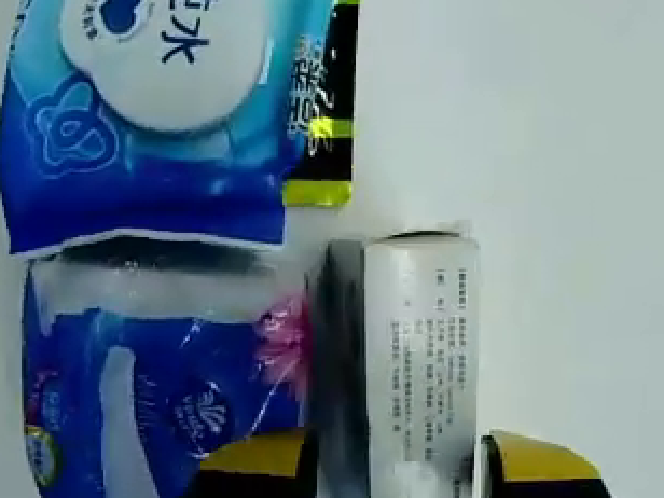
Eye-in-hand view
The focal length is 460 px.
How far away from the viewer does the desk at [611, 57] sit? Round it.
7 inches
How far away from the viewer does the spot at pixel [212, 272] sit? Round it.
5 inches
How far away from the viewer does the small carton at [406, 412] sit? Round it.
4 inches
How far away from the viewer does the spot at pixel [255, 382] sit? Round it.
4 inches
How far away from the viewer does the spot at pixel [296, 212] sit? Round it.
6 inches
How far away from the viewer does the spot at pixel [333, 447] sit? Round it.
6 inches
